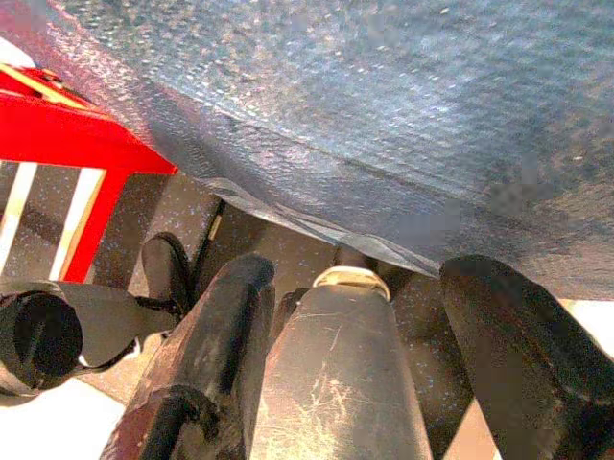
1. How far into the scene is the surface at (239, 130), counting from the camera?
approximately 14.0 centimeters
2. Where along the depth axis is the surface at (232, 315), counting from the camera?
approximately 6.7 centimeters
3. distance from the surface at (239, 130) to the surface at (415, 63)?
approximately 8.0 centimeters
